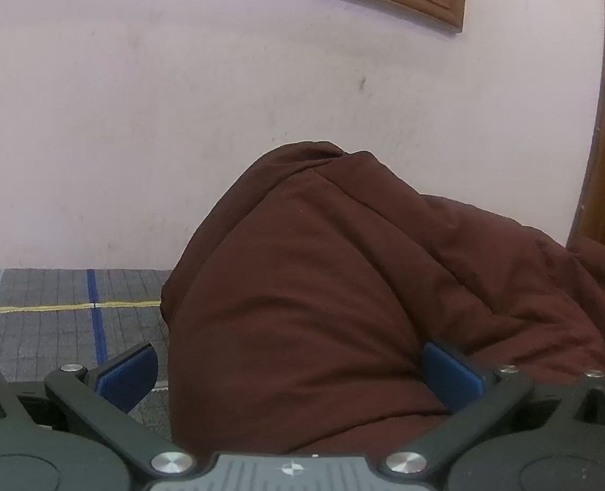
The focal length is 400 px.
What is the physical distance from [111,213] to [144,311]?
125 millimetres

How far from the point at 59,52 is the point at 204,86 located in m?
0.162

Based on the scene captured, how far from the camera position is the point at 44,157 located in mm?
346

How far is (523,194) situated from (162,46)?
2.172 feet

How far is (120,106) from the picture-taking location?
0.363 metres

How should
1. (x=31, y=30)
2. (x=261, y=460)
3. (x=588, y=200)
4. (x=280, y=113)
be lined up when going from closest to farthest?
(x=261, y=460), (x=31, y=30), (x=280, y=113), (x=588, y=200)

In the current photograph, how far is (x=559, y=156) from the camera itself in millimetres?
706

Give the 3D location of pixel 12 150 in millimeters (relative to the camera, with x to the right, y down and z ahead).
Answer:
(-300, -100, 327)

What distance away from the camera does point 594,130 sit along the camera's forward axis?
0.759 metres

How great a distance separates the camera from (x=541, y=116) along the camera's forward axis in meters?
0.638

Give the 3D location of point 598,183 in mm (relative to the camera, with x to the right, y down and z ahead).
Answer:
(750, -158, 802)

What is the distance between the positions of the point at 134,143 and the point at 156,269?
0.473 feet

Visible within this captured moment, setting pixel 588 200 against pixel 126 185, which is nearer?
pixel 126 185

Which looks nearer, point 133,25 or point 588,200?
point 133,25

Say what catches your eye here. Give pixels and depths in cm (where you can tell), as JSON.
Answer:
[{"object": "pale pink wall", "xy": [135, 136], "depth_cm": 38.0}, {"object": "large maroon garment", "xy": [349, 301]}, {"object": "grey checked bed", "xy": [1, 323], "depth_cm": 26.8}]

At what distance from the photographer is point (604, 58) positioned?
2.307 feet

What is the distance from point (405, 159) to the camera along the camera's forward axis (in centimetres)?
53.0

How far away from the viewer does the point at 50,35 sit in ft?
0.991
